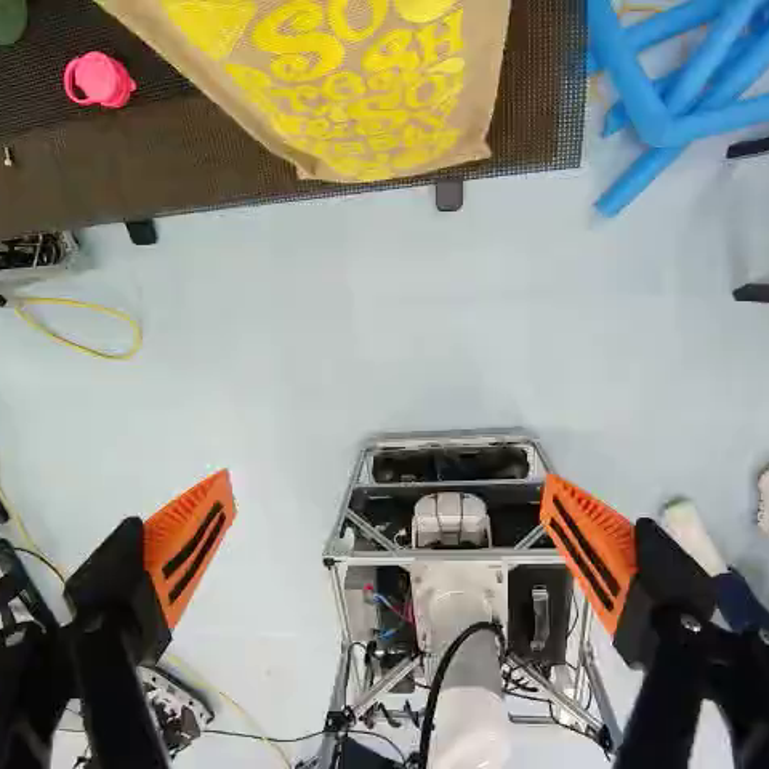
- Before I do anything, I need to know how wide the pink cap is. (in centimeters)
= 4.9
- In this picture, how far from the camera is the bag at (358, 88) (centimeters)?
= 26.0
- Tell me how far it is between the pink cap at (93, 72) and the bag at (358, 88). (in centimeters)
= 36.3
